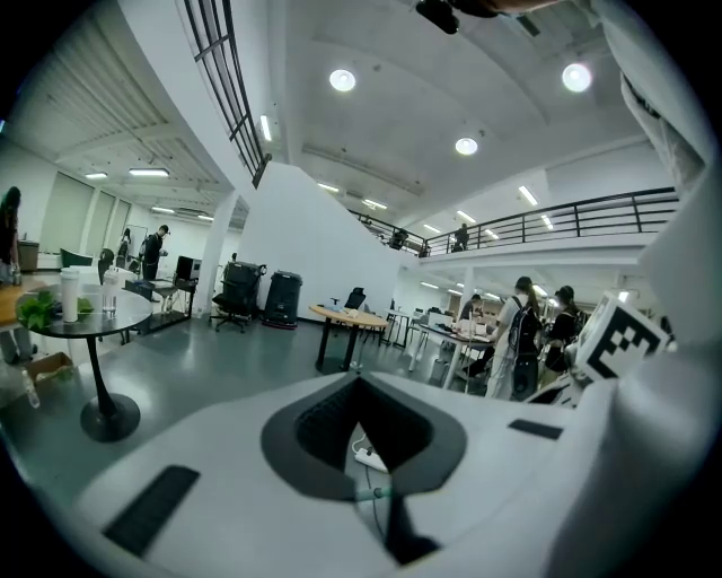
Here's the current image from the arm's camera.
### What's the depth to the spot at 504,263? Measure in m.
3.059 m

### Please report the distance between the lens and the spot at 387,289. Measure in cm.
450.9 cm

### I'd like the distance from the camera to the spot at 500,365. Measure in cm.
129.9 cm

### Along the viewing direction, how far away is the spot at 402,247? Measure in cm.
590.5 cm

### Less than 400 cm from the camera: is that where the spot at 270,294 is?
yes

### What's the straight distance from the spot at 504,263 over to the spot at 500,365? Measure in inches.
111.3 in

